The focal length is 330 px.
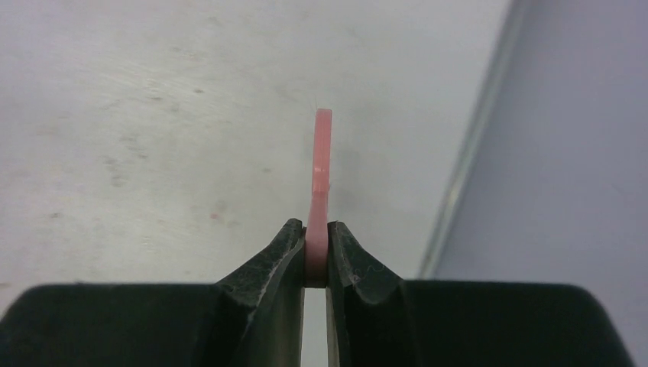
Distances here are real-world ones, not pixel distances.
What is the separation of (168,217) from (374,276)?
0.319 m

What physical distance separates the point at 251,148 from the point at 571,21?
39.7 cm

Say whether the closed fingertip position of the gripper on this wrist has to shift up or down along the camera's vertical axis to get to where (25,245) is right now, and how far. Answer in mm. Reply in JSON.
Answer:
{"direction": "down", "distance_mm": 42}

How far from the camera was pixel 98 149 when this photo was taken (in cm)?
32.4

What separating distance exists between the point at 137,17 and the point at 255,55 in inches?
4.55

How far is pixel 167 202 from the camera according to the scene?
0.345m

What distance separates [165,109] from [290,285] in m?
0.309

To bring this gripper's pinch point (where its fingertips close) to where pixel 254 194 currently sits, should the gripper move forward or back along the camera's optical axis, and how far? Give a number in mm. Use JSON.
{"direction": "forward", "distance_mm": 215}

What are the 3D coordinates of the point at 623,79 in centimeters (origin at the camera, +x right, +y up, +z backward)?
(35.1, 12.0, -38.1)

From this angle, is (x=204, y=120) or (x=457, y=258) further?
(x=457, y=258)

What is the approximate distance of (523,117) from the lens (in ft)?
1.323

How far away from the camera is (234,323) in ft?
0.136

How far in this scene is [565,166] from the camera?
0.397 m

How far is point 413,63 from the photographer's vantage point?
38.8 centimetres

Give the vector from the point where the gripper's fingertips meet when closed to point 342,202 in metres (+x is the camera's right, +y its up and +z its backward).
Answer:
(0.028, -0.005, -0.239)

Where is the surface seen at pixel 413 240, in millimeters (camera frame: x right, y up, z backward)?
(116, -72, -416)

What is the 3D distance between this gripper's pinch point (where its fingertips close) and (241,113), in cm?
23.6

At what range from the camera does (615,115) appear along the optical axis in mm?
388

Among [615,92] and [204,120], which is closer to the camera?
[204,120]

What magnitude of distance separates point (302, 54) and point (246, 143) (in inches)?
4.47

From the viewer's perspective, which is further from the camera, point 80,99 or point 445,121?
point 445,121

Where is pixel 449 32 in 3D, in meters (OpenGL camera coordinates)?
(0.153, 0.180, -0.394)

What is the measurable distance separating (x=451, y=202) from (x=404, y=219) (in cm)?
7.2

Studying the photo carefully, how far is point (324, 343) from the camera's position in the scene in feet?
1.325

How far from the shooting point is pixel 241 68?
34.5 cm
